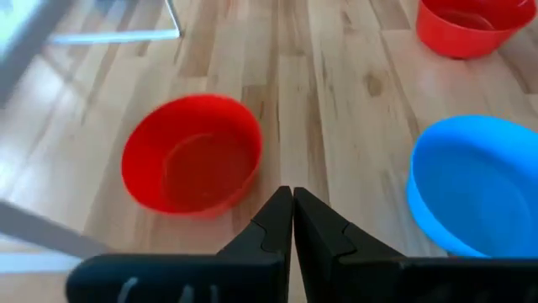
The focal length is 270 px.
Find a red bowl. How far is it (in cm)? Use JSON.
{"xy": [192, 151], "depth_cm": 27.9}
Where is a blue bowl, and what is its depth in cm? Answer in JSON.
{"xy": [475, 181], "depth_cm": 24.1}
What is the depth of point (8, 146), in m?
0.301
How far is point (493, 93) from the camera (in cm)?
29.2
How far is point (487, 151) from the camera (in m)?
0.240
